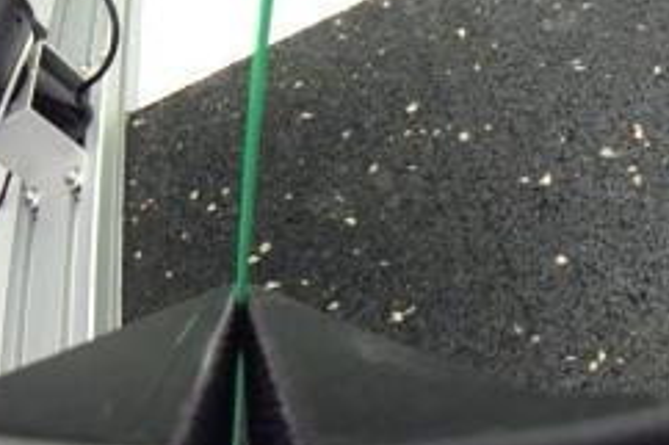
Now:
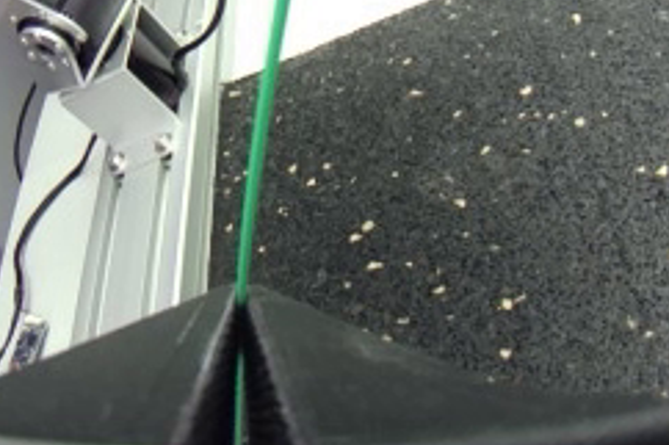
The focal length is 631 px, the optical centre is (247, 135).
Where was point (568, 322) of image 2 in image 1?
[456, 330]
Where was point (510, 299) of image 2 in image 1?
[400, 312]
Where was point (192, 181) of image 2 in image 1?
[100, 211]
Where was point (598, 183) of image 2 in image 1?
[482, 196]
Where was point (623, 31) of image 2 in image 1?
[507, 43]
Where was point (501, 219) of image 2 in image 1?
[390, 235]
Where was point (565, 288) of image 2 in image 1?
[452, 299]
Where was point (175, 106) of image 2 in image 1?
[81, 139]
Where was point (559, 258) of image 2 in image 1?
[446, 270]
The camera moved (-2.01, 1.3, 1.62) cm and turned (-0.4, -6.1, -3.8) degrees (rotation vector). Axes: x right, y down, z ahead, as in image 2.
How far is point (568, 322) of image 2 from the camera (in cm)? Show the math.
Same point in image 1: (456, 330)
Lens distortion: too large to triangulate
Depth by eye ≈ 22.3 cm
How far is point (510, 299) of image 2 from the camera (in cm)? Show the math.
Same point in image 1: (400, 312)
Lens distortion: too large to triangulate
Depth by eye ≈ 24.4 cm
